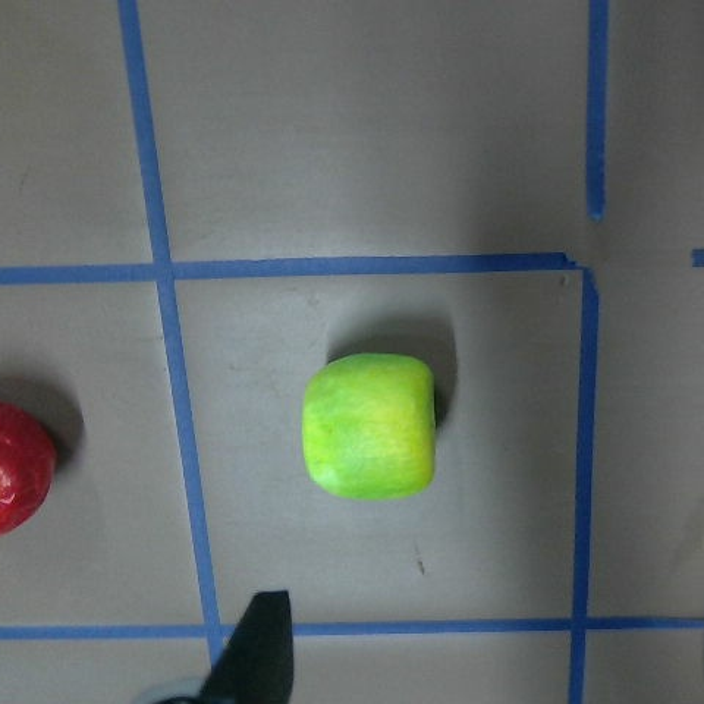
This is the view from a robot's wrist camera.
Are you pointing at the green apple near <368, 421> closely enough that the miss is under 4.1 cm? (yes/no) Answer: No.
